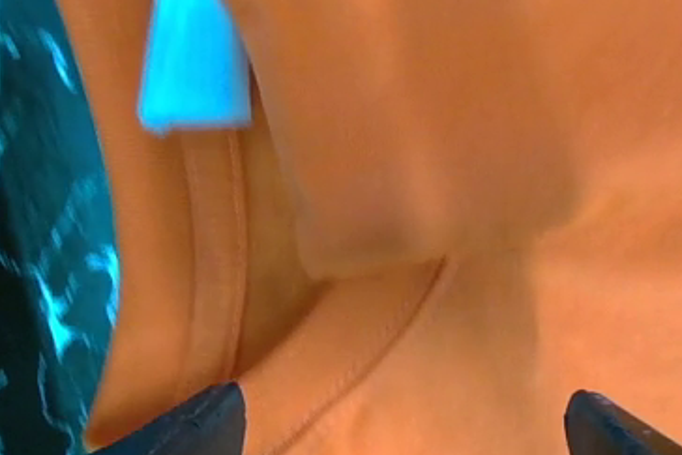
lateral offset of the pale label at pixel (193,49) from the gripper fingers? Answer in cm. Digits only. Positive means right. -3.8
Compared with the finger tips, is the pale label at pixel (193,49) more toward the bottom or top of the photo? top
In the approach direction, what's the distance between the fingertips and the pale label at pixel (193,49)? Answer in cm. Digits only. 3.9
